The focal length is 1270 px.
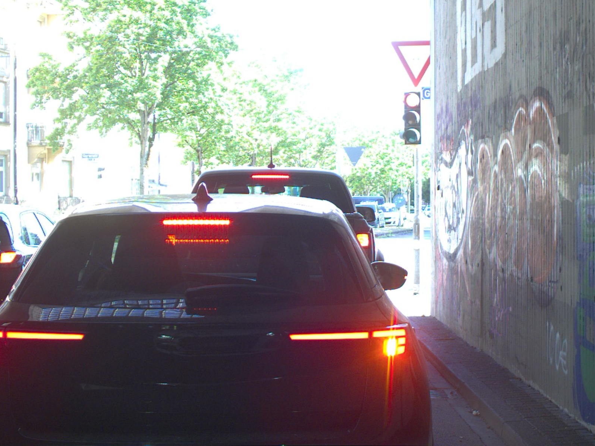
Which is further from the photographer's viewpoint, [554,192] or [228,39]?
[228,39]

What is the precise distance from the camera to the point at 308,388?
438cm

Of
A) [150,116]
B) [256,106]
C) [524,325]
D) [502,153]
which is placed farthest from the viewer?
[256,106]

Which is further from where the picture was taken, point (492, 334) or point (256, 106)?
point (256, 106)

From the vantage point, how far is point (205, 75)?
56.7m

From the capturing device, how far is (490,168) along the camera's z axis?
12.0 m

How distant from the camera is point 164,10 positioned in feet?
181

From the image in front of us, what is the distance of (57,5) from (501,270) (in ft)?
175

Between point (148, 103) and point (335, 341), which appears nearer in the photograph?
point (335, 341)

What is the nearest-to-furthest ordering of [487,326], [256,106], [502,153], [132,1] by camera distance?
1. [502,153]
2. [487,326]
3. [132,1]
4. [256,106]

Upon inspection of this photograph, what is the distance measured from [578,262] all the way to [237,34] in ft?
162

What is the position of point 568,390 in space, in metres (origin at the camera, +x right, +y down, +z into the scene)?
(1.84, 1.13, 8.63)

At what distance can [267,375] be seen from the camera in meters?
4.31

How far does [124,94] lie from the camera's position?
2129 inches

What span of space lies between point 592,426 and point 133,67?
54.0 meters

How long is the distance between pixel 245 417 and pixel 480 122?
28.9ft

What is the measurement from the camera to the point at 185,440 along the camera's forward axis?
13.9 ft

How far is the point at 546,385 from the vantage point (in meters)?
9.41

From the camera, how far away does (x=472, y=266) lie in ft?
43.4

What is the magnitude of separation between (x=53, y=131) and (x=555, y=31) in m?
56.8

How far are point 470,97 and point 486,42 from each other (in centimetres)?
134

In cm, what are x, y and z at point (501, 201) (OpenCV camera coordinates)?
(183, -19, 1138)

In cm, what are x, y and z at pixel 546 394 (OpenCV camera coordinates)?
(184, 126, 940)
